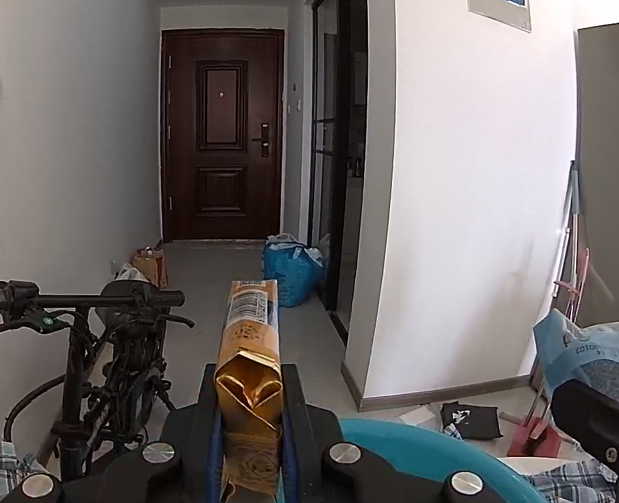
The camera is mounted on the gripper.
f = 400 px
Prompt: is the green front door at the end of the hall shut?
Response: it's shut, but it's dark brown

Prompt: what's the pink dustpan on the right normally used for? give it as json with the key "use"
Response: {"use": "collecting swept-up dust and dirt"}

Prompt: depth from camera for point [324, 65]
(in meters)
Response: 2.60 meters

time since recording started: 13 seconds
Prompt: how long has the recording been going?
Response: it's been going for 13 seconds.

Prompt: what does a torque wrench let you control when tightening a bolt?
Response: how much torque is applied

Prompt: Identify whichever of the point at [251, 348] and point [372, 111] lies farther from the camera.
Response: point [372, 111]

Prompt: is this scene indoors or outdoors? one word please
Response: indoors

